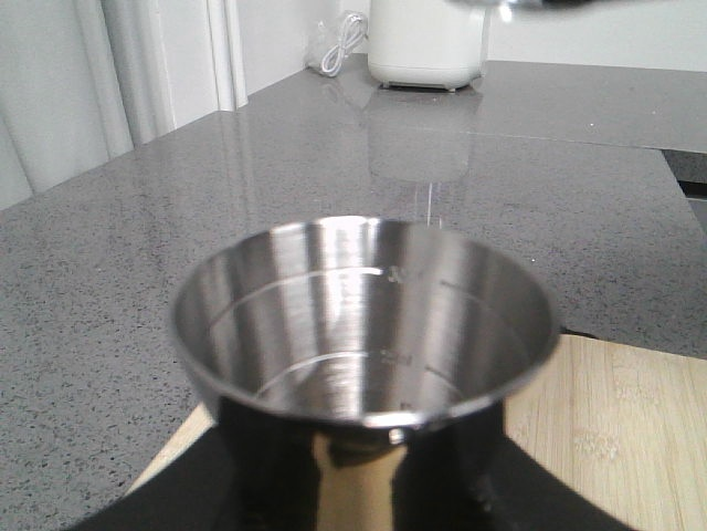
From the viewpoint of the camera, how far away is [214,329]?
117mm

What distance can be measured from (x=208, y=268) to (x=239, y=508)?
0.055 metres

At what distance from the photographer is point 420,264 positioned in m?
0.139

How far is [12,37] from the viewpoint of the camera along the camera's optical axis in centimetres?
52.1

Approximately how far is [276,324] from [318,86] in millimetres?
936

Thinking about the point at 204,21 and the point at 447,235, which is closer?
the point at 447,235

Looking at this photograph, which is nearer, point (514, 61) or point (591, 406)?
point (591, 406)

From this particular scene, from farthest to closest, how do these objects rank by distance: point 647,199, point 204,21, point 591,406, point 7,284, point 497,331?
point 204,21, point 647,199, point 7,284, point 591,406, point 497,331

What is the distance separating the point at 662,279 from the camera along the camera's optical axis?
0.422 meters

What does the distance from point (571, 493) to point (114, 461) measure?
0.838 feet

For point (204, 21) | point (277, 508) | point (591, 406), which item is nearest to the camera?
point (277, 508)

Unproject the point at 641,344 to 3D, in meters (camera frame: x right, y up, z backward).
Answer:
(0.183, -0.065, -0.350)

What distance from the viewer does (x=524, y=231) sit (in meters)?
0.494

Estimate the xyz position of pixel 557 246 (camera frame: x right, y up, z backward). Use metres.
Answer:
(0.174, -0.003, -0.469)

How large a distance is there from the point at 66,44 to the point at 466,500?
0.632m

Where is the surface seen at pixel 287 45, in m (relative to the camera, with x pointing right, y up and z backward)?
(-0.130, 0.385, -1.070)

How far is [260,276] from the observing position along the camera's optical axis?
131mm

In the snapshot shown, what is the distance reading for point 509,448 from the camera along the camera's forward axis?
81 millimetres

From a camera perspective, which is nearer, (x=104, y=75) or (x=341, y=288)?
(x=341, y=288)

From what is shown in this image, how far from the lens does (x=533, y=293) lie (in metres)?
0.114

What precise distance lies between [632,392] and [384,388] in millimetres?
199

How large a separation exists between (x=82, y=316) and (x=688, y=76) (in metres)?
1.223

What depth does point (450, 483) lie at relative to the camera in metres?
0.075
